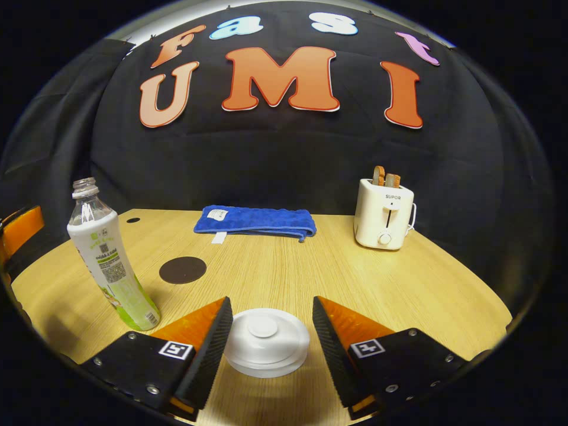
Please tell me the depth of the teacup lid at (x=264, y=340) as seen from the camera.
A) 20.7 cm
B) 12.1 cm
B
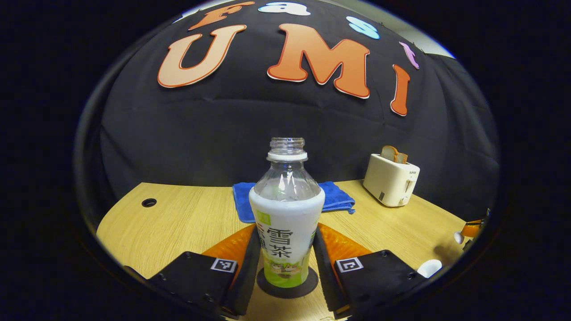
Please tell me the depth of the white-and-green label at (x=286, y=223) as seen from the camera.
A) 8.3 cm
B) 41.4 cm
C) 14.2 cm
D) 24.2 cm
A
